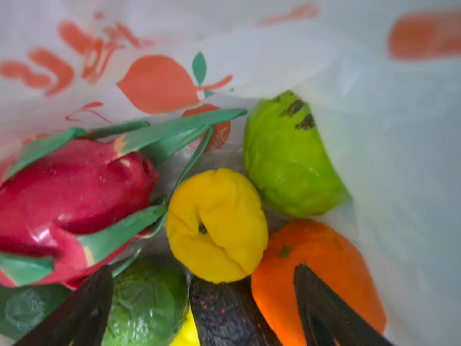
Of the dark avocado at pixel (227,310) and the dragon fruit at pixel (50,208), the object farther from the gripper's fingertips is the dragon fruit.
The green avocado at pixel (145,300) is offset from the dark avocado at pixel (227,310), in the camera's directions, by 54 millimeters to the left, 3 millimeters up and 5 millimeters forward.
